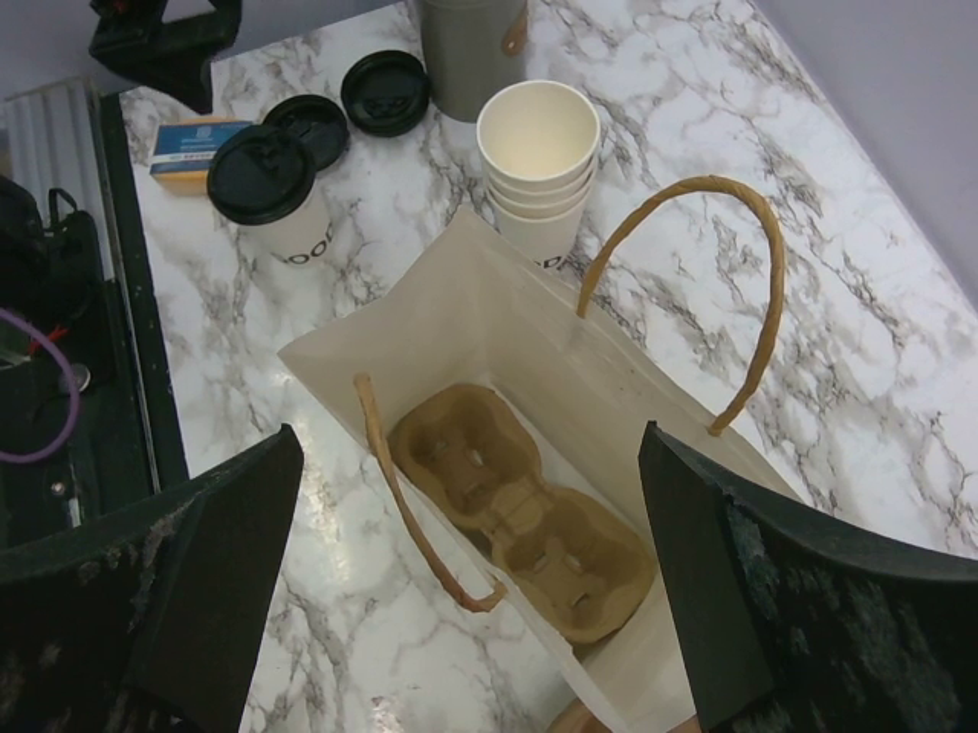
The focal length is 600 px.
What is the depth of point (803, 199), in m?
0.580
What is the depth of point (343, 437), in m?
0.530
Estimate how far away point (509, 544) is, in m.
0.433
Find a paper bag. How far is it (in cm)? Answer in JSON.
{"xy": [474, 275], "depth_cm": 32.3}
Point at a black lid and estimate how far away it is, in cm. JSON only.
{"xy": [263, 171], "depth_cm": 48.6}
